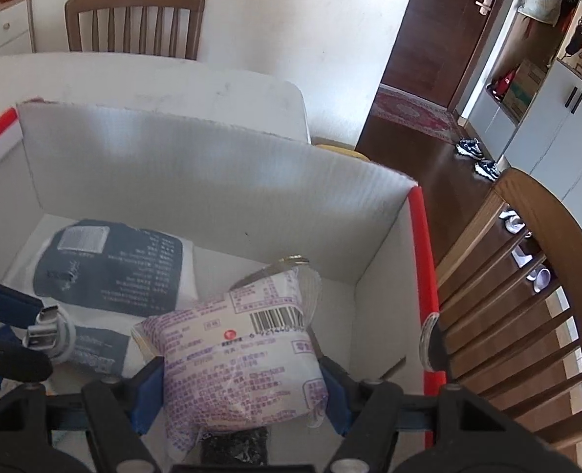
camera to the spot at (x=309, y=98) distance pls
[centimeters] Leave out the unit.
123.6
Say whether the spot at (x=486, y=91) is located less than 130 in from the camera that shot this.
yes
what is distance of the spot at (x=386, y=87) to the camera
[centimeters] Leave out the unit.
269.7
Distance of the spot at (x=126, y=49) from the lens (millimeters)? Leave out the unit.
1033
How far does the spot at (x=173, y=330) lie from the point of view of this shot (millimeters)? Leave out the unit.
132
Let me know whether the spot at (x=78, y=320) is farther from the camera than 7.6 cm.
yes
